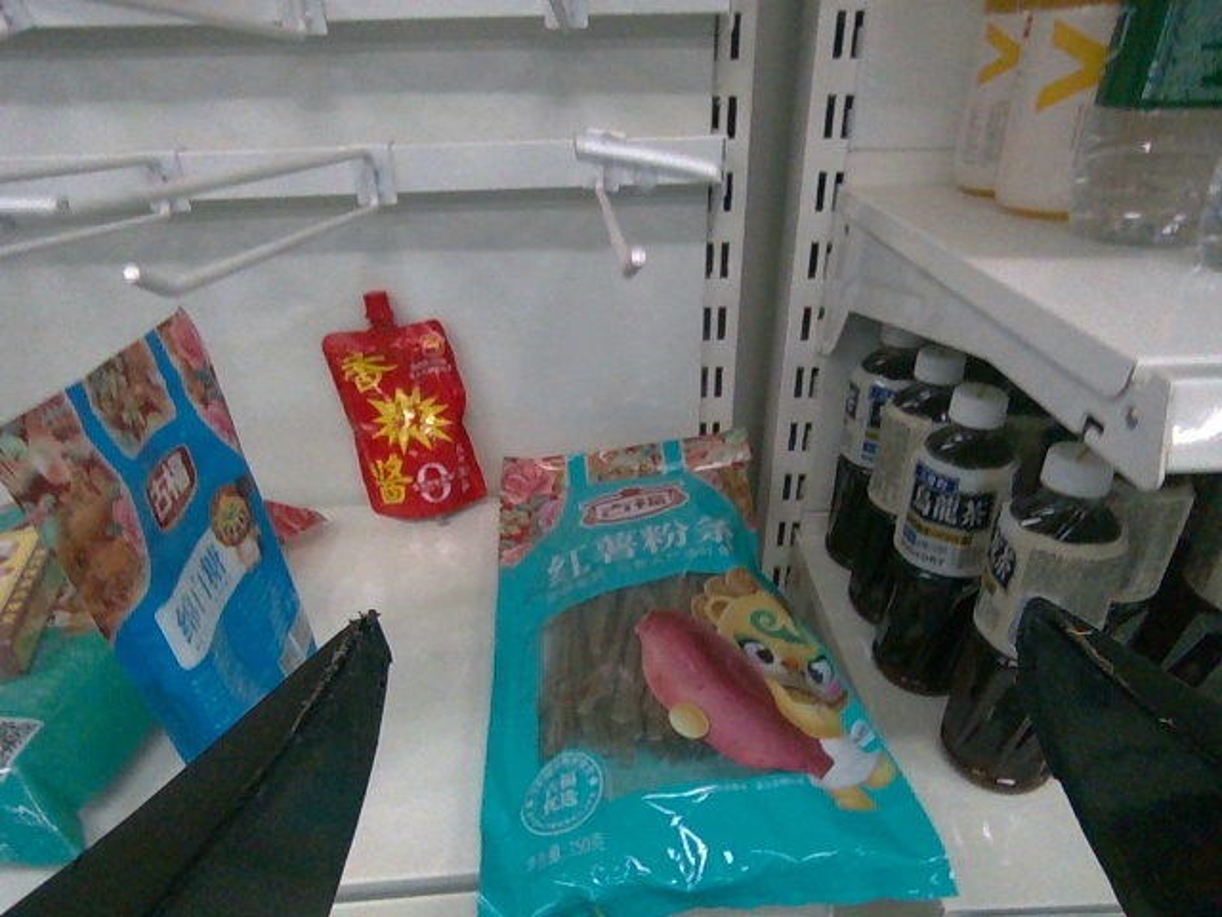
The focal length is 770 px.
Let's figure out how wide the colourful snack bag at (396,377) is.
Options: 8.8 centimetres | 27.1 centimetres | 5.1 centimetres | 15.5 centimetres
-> 8.8 centimetres
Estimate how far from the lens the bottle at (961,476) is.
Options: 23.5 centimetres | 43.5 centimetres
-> 43.5 centimetres
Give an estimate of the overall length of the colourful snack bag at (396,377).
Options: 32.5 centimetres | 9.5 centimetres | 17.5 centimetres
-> 17.5 centimetres
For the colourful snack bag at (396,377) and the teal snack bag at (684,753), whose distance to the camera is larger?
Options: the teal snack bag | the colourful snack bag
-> the colourful snack bag
